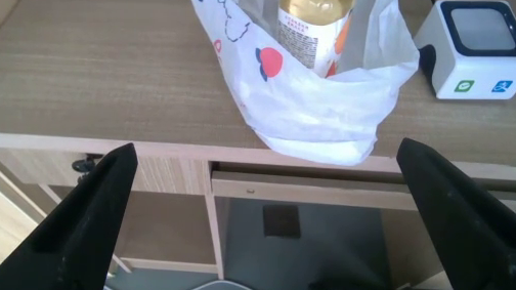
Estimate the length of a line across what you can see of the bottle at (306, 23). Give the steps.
Real size: about 6.6 cm
Opposite edges: (279, 21), (348, 27)
Apparent size = sqrt((348 - 279)^2 + (27 - 21)^2) = 69 px
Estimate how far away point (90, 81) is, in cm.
42.0
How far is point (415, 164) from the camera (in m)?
0.116
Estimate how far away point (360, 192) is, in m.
0.463
